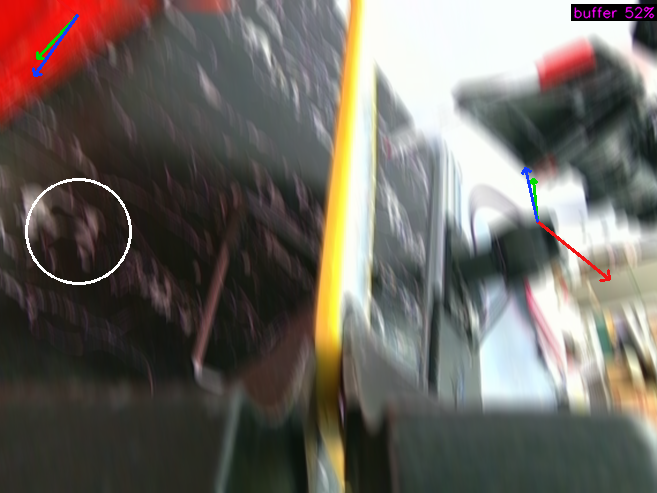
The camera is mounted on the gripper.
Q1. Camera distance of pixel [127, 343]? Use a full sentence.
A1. The estimated depth of pixel [127, 343] from the camera is 25.2 cm.

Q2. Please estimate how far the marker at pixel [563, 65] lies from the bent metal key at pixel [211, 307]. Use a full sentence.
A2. distance from the marker at pixel [563, 65] to the bent metal key at pixel [211, 307] is roughly 31.3 cm

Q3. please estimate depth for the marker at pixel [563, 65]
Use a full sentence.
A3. The range from the camera to the marker at pixel [563, 65] is 33.7 cm.

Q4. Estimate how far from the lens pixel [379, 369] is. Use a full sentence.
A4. The camera depth at pixel [379, 369] is 9.7 cm.

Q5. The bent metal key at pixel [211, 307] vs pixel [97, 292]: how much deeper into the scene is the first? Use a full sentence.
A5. The bent metal key at pixel [211, 307] sits deeper in the scene than pixel [97, 292], by 5.8 cm.

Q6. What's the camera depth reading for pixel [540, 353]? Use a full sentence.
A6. From where the picture was taken, pixel [540, 353] is about 95.3 cm away.

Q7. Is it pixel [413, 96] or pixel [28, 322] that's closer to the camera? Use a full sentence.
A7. In this photo, of pixel [413, 96] and pixel [28, 322], the one closer to the camera is pixel [28, 322].

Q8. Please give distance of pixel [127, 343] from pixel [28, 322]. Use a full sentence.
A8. Pixel [28, 322] lies at a distance from pixel [127, 343] of about 5.1 cm.

